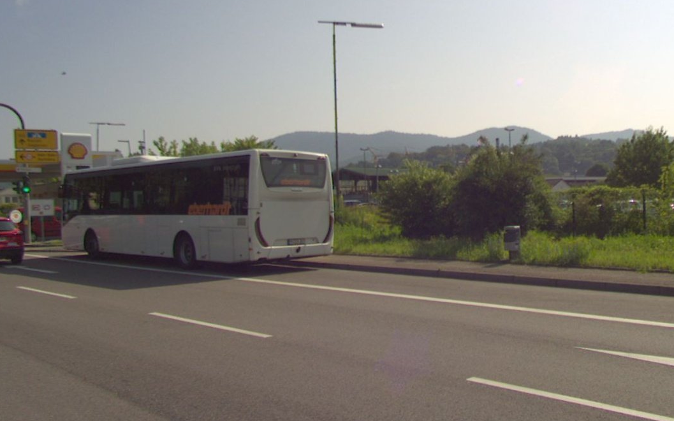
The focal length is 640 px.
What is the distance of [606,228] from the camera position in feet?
59.1

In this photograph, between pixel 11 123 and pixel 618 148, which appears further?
pixel 618 148

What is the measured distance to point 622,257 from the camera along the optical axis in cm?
1290

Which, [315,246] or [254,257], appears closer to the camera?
[254,257]

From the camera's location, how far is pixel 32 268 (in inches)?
819

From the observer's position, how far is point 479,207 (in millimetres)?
18184

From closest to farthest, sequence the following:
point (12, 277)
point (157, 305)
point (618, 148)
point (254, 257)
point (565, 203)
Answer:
point (157, 305) < point (254, 257) < point (12, 277) < point (565, 203) < point (618, 148)

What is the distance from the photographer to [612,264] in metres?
12.7

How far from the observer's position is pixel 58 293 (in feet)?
44.2

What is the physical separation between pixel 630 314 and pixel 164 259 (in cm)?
1322

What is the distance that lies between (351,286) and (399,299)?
2357 millimetres

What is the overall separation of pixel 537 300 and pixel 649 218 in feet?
31.2

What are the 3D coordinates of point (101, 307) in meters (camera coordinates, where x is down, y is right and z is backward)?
(1.56, -3.83, -11.19)

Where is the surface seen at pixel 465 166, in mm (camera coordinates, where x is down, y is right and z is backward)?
(-1284, 3817, -18486)

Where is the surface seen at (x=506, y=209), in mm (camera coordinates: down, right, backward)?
(-24, 4889, -17852)

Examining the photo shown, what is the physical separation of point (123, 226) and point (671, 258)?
1542 centimetres

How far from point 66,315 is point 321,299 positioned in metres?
3.91

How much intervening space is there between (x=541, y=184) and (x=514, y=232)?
3.63m

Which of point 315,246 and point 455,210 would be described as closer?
point 315,246

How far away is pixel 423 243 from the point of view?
18.5m

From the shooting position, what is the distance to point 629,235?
18404mm

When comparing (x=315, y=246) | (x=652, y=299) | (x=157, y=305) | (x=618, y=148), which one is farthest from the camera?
(x=618, y=148)

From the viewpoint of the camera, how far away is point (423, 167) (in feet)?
70.2
